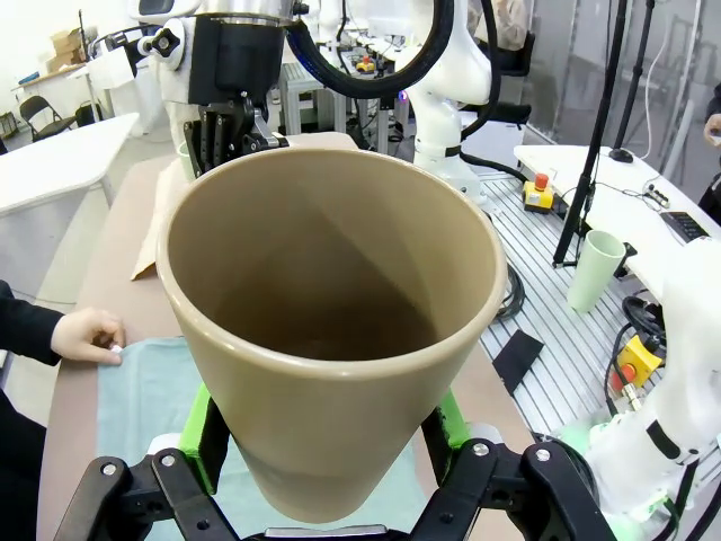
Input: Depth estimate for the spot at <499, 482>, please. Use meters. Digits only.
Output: 0.09
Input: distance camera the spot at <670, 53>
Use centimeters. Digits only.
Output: 188
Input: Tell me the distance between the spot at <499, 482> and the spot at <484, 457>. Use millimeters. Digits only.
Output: 8
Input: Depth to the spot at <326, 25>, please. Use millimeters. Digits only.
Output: 2006
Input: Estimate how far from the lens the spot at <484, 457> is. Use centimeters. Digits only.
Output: 10
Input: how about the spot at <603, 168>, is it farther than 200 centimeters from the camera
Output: No
